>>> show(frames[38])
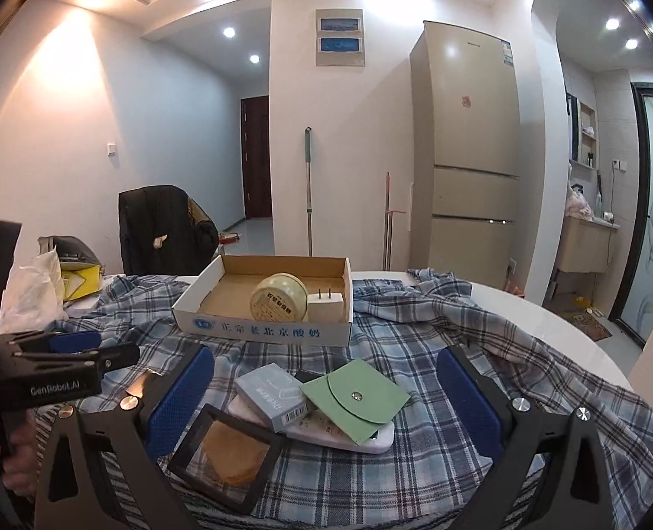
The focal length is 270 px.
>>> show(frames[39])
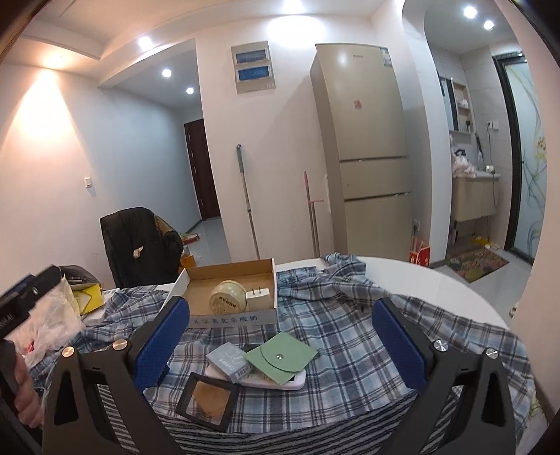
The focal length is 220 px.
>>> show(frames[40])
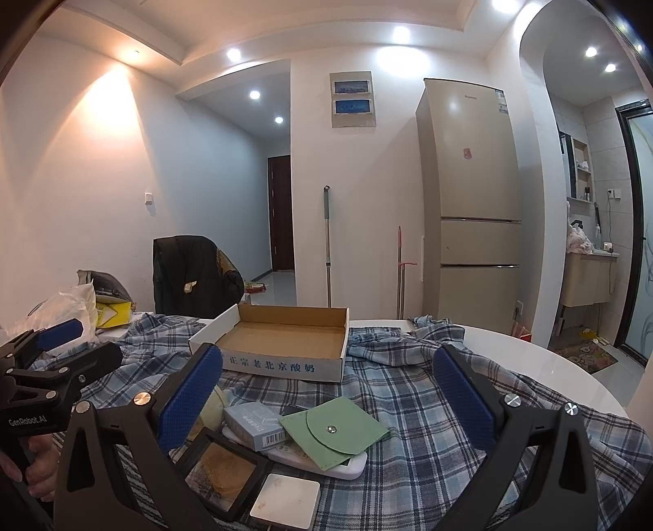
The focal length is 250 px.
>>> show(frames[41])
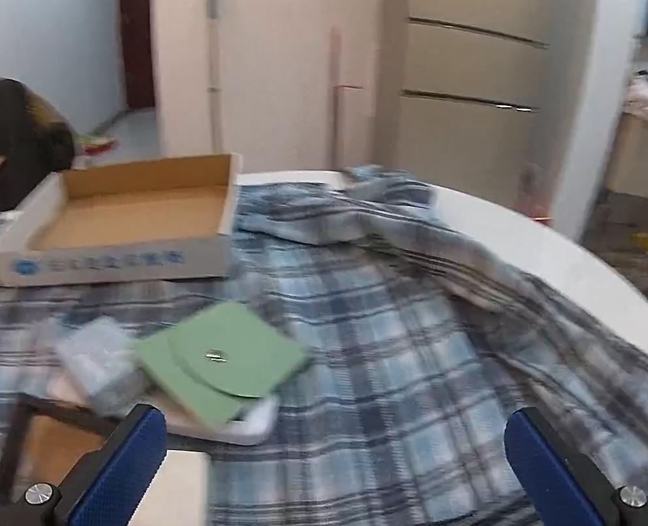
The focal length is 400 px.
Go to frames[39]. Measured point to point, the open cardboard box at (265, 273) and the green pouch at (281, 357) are 28 cm apart.
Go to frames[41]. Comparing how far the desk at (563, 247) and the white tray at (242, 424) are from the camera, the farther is the desk.
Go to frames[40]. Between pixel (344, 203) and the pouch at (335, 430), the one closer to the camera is the pouch at (335, 430).
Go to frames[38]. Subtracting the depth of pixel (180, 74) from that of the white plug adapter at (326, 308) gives -173 cm.
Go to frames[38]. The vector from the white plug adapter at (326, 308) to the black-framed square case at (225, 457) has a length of 21 cm.
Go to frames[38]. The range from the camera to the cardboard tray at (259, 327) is 31 cm.
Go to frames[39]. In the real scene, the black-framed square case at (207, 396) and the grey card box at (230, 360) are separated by 6 cm, point to point.
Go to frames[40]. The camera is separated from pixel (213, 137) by 260 cm.
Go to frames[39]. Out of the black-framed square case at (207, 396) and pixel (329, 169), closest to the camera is the black-framed square case at (207, 396).
